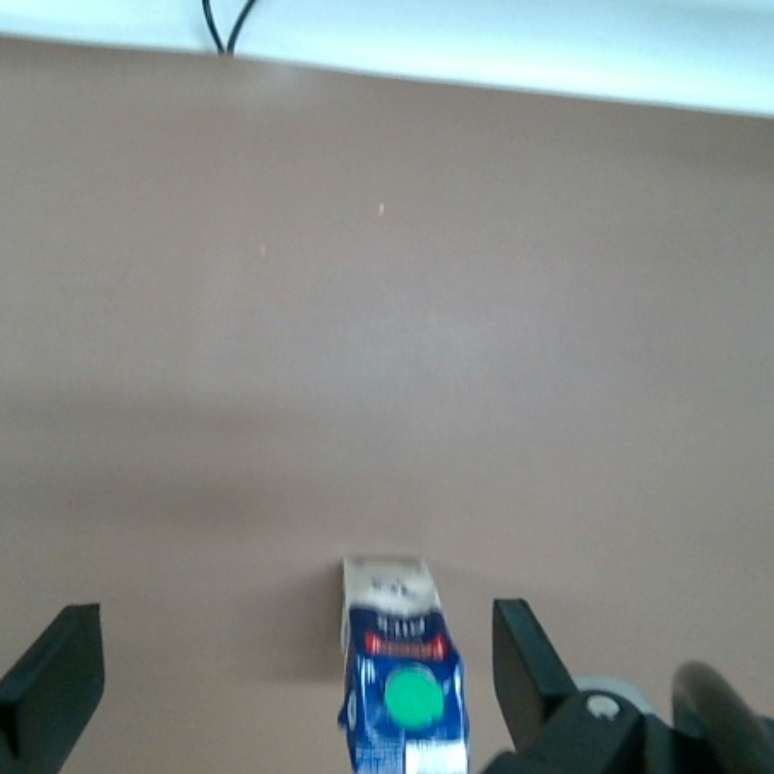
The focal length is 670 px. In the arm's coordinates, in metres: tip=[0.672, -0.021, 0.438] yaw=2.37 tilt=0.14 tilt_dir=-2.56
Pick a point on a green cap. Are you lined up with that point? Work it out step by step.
Green cap: pixel (411, 694)
Where the gripper would land: (311, 444)
Gap right in the image ≈ 0.061 m
Gap up in the image ≈ -0.134 m
Image right, in the arm's axes = (cos(yaw), sin(yaw)) = (cos(2.37), sin(2.37)) = (-0.717, 0.697)
Image up, in the arm's axes = (-sin(yaw), cos(yaw)) = (-0.697, -0.717)
Move = gap right × image right + gap up × image up = 0.061 × (-0.717, 0.697) + (-0.134) × (-0.697, -0.717) = (0.050, 0.139) m
Target = tip + move = (0.672, -0.021) + (0.050, 0.139) = (0.722, 0.118) m
Length of the move = √(0.050² + 0.139²) = 0.148 m
Lined up (within 0.02 m)? 0.148 ≥ 0.02, so no
